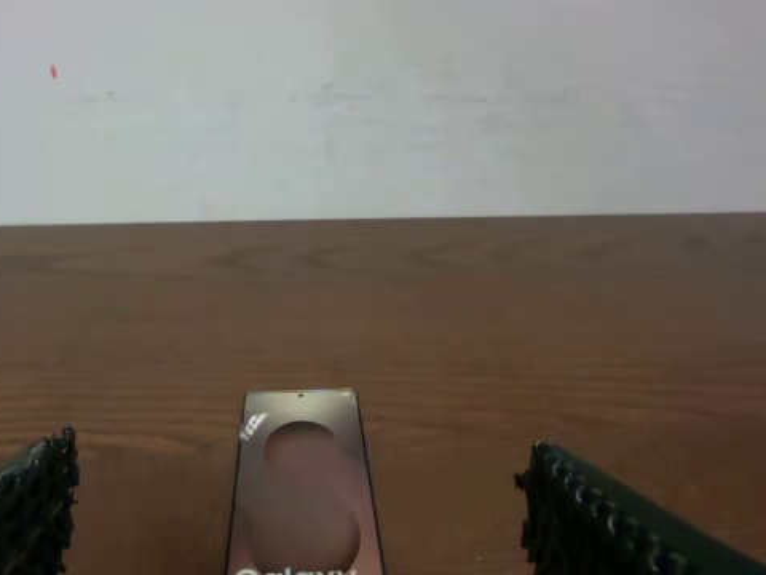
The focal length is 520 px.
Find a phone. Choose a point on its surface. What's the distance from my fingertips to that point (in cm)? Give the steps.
Where the fingertips would meet: at (306, 472), depth: about 9.5 cm
Phone: at (302, 516), depth: about 26.9 cm
Ahead = object depth - fingertip depth = 26.9 - 9.5 = 17.4 cm
Right of the fingertips: about -0.4 cm
Down from the fingertips: about 8.5 cm
Straight-line distance = sqrt(ahead^2 + right^2 + down^2) = sqrt(17.4^2 + (-0.4)^2 + 8.5^2) = 19.4 cm
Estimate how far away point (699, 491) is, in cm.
29.8
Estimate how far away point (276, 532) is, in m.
0.261
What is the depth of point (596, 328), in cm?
44.2
